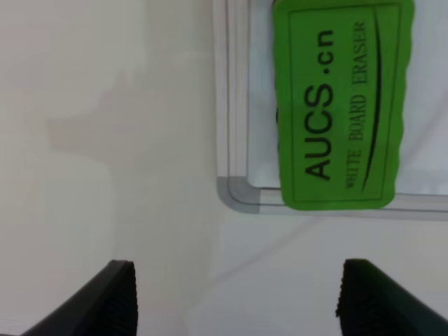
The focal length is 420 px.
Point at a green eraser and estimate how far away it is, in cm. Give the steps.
Location: (343, 50)
Endpoints: (278, 105), (402, 105)
Size in the image = 402 - 278 = 124 px
Physical size ≈ 5.6 cm
Distance = focal length * physical size / size in the image = 420 * 5.6 / 124 = 19.0 cm
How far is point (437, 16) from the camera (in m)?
0.193
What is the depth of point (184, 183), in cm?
25.6
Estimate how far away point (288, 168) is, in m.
0.218
